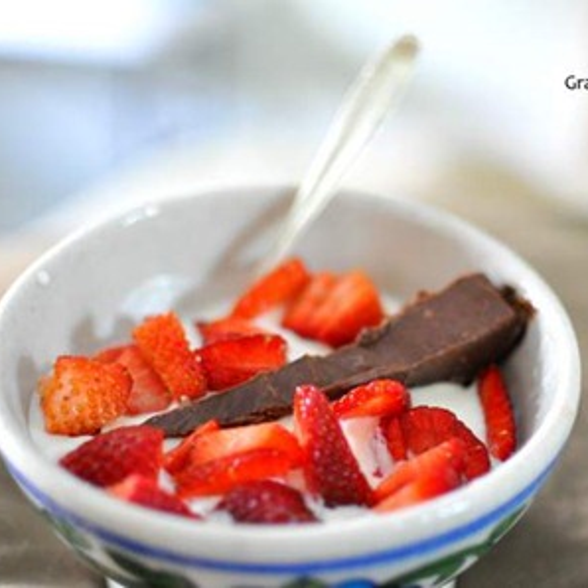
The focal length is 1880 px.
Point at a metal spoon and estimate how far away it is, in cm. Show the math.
Position in the image: (346, 141)
Edges: (259, 275), (411, 36)
Apparent size = √((411 − 259)² + (275 − 36)²) = 283 px
Real size ≈ 7.4 cm
Depth = focal length × real size ÷ apparent size = 1880 × 7.4 ÷ 283 = 49.2 cm
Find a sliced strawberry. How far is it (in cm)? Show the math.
Position in the image: (231, 472)
Edges: (176, 484), (289, 458)
Apparent size = √((289 − 176)² + (484 − 458)²) = 116 px
Real size ≈ 2.4 cm
Depth = focal length × real size ÷ apparent size = 1880 × 2.4 ÷ 116 = 38.9 cm
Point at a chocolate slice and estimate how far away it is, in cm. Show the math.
Position in the image: (379, 354)
Edges: (147, 421), (529, 306)
Apparent size = √((529 − 147)² + (421 − 306)²) = 399 px
Real size ≈ 9.5 cm
Depth = focal length × real size ÷ apparent size = 1880 × 9.5 ÷ 399 = 44.8 cm
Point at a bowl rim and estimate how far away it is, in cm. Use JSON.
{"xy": [304, 535], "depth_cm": 36.7}
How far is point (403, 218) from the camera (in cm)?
49.5
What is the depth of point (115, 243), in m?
0.473
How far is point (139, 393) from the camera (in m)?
0.434
